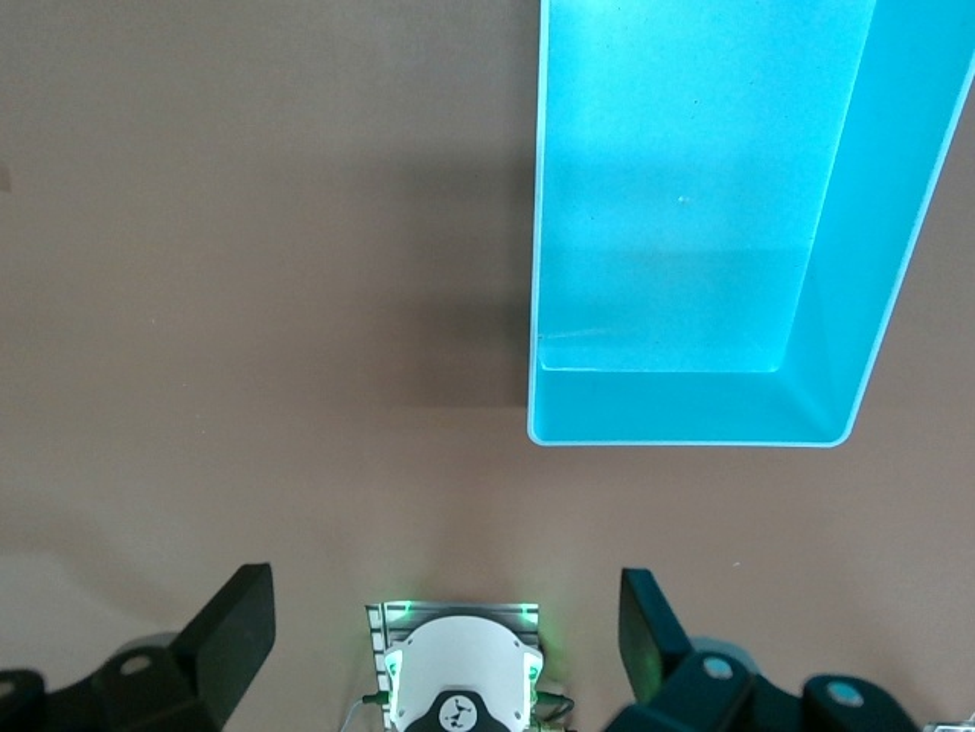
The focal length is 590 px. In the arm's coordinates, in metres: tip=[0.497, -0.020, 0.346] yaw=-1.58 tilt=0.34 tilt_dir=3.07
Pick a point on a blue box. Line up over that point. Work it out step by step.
Blue box: at (742, 153)
Where the gripper would land: (480, 252)
Offset right in the picture ≈ 0.199 m
Offset up in the picture ≈ 0.075 m
Picture right, in the arm's axes = (cos(yaw), sin(yaw)) = (cos(-1.58), sin(-1.58)) = (-0.009, -1.000)
Picture up, in the arm's axes = (-sin(yaw), cos(yaw)) = (1.000, -0.009)
Move = offset right × picture right + offset up × picture up = 0.199 × (-0.009, -1.000) + 0.075 × (1.000, -0.009) = (0.073, -0.200) m
Target = tip + move = (0.497, -0.020) + (0.073, -0.200) = (0.570, -0.220) m
Length of the move = √(0.073² + (-0.200)²) = 0.213 m
Lined up already (within 0.02 m)? 0.213 ≥ 0.02, so no
